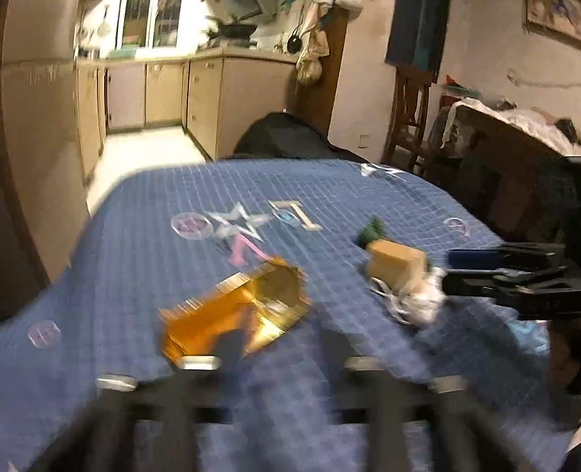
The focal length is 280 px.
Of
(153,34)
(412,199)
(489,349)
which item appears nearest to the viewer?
(489,349)

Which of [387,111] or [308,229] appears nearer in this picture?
[308,229]

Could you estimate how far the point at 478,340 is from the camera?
18.5 centimetres

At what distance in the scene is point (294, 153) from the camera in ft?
3.937

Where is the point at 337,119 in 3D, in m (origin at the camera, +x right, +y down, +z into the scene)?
(0.272, -0.664, 1.462)

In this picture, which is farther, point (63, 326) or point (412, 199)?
point (412, 199)

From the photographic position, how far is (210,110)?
1.543 m

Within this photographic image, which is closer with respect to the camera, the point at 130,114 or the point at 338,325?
the point at 338,325

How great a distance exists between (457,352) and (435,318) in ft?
0.121

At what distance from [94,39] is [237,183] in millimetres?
3251

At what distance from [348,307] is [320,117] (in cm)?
147.4

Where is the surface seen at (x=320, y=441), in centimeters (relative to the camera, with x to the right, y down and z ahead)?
(1.7, 10.9, 11.7)

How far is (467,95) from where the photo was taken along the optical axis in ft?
5.146

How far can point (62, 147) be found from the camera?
687 millimetres

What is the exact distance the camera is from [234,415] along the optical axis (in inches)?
4.87

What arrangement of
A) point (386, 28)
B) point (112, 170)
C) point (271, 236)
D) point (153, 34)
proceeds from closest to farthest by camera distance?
point (271, 236)
point (386, 28)
point (112, 170)
point (153, 34)

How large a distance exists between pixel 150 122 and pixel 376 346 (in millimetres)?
3006

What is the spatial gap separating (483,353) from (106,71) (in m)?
3.094

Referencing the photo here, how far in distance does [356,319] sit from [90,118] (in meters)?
1.977

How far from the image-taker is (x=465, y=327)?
19.6cm

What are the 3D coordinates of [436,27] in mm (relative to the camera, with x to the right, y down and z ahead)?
(1176, -1663, 1492)

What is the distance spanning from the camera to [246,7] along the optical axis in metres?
1.724

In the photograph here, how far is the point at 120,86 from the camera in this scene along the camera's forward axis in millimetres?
2061
